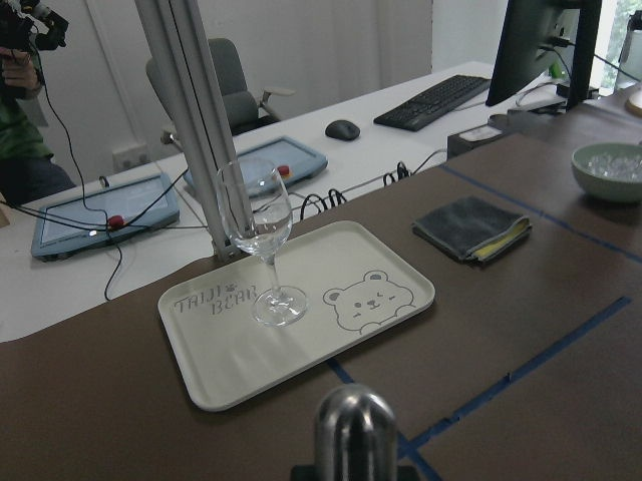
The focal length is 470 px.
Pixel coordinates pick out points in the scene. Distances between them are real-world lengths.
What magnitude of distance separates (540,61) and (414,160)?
0.365 m

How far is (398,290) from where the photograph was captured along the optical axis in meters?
0.589

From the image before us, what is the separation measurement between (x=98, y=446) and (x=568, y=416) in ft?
1.475

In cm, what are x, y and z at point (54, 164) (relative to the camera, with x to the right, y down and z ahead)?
(-78.2, -23.0, 136.6)

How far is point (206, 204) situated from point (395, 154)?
62.5 centimetres

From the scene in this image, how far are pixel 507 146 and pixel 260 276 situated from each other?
53.8 cm

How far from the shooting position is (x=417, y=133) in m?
1.233

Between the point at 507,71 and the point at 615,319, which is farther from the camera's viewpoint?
the point at 507,71

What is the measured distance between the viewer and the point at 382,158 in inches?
44.52

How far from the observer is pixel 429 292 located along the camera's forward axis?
1.875 feet

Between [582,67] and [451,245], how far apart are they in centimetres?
72.0

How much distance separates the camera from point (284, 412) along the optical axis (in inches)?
18.34

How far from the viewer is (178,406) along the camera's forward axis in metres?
0.488

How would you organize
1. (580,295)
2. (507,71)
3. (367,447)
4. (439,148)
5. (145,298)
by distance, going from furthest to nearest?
(439,148), (507,71), (145,298), (580,295), (367,447)

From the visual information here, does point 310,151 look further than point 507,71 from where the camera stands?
Yes

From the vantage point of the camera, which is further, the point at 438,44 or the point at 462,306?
the point at 438,44

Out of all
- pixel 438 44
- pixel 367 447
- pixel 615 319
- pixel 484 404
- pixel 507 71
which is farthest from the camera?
pixel 438 44

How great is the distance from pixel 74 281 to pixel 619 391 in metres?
0.865

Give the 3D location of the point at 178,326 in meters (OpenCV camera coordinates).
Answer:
(-0.180, 0.104, 0.586)

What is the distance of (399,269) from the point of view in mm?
622

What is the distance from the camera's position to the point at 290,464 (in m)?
0.421

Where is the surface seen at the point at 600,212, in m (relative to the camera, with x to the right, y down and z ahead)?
(0.401, -0.043, 0.669)

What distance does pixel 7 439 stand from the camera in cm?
48.1
